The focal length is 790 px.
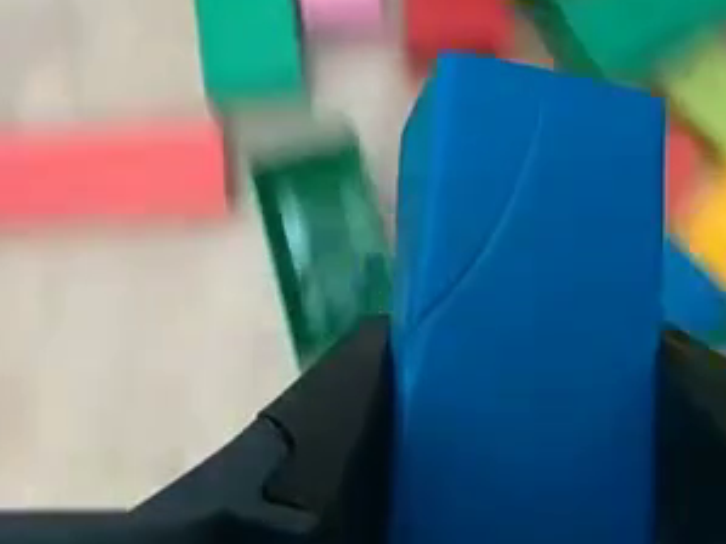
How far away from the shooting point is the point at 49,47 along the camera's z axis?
24.5 centimetres

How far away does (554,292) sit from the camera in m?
0.088

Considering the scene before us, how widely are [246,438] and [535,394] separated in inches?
1.26

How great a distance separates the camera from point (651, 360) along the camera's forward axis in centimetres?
8.9

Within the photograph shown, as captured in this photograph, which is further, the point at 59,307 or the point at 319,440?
the point at 59,307

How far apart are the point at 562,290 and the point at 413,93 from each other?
161 mm

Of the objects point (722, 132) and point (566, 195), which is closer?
point (566, 195)

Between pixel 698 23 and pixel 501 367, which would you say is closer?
pixel 501 367

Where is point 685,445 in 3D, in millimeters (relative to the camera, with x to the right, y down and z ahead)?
(33, 18, 79)

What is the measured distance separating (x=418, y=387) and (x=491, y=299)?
1.3 cm

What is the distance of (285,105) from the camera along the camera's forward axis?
0.787ft

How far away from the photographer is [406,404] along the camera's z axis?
0.086m

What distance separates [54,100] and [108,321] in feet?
0.228

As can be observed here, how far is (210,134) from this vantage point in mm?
227

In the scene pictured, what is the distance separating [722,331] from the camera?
213 millimetres

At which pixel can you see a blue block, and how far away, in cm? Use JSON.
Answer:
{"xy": [528, 321], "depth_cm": 8.7}

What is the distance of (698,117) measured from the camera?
21.9 centimetres

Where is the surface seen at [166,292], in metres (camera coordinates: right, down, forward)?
(-0.058, 0.006, 0.241)
